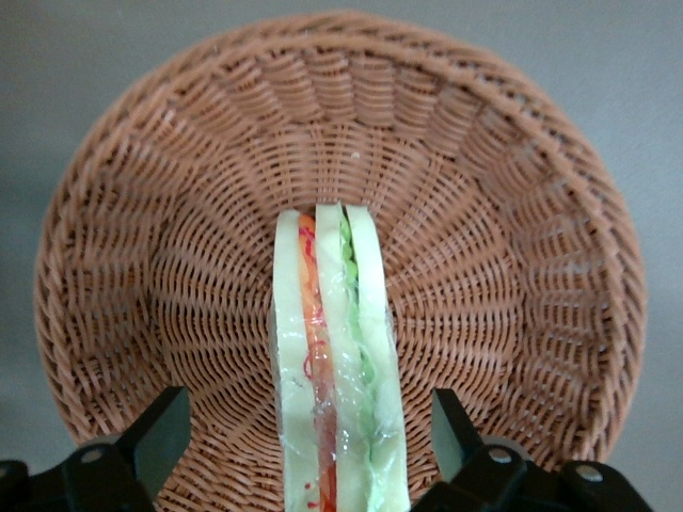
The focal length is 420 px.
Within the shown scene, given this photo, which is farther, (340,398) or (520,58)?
(520,58)

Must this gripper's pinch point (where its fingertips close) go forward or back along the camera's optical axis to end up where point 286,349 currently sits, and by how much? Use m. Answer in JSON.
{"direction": "forward", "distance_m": 0.025}

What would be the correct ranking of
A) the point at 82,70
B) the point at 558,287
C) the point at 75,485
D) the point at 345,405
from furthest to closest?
the point at 82,70
the point at 558,287
the point at 345,405
the point at 75,485

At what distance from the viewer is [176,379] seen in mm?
255

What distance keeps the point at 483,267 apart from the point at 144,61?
8.60 inches

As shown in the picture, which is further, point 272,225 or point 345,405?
point 272,225

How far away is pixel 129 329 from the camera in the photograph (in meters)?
0.24

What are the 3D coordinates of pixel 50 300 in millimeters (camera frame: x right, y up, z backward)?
(-145, -19, -203)

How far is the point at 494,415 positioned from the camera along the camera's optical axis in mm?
242

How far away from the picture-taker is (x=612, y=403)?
0.19 m

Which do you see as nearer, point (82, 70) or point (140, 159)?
point (140, 159)

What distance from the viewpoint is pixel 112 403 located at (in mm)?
230

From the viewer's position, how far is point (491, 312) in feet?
0.76

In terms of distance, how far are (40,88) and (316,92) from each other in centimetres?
16.3

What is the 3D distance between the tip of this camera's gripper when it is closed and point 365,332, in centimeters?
3.9

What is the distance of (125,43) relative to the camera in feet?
0.74

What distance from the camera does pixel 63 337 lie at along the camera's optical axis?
0.693ft

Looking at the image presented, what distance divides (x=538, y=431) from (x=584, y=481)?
0.469 feet

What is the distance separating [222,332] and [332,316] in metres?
0.09

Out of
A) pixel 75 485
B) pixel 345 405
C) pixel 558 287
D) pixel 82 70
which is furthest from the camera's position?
pixel 82 70

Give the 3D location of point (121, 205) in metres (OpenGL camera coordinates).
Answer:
(-0.115, 0.029, -0.211)

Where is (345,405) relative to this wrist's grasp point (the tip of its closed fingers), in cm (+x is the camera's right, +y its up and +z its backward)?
(1.3, -1.1, -1.9)

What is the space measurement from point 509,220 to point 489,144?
46 mm

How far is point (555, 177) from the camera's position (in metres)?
0.18

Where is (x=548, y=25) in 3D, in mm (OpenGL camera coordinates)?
(104, 121, -211)

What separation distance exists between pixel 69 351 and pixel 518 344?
0.24 meters

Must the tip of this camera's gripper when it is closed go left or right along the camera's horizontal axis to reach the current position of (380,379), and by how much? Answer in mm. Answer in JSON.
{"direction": "right", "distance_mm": 28}
